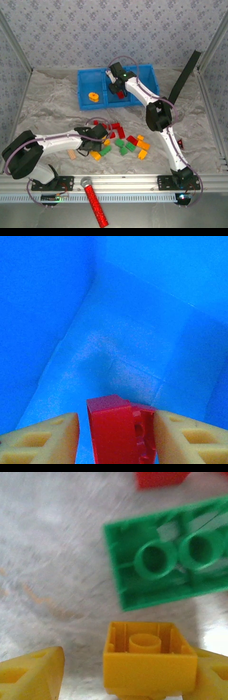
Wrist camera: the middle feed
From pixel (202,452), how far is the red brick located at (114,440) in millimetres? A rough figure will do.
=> 39
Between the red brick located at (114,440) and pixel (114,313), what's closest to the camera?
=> red brick located at (114,440)
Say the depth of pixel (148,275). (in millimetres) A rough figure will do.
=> 146
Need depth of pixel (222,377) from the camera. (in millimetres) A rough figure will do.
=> 148
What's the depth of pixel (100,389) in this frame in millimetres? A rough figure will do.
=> 140
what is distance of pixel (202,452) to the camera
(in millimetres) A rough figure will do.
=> 58
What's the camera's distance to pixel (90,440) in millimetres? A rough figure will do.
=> 137
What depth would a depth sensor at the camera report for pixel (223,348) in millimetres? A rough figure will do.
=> 153
